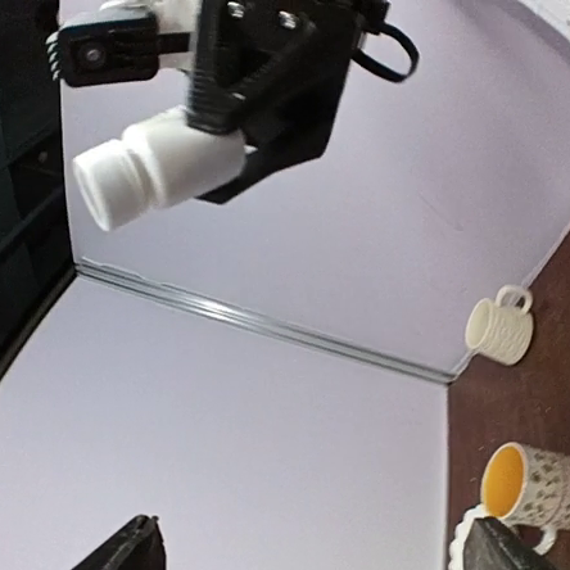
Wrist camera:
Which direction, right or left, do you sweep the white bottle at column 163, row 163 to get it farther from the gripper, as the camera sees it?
left
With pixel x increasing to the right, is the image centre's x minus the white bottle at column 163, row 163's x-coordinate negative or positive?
positive
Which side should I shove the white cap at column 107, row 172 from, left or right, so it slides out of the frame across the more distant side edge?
left
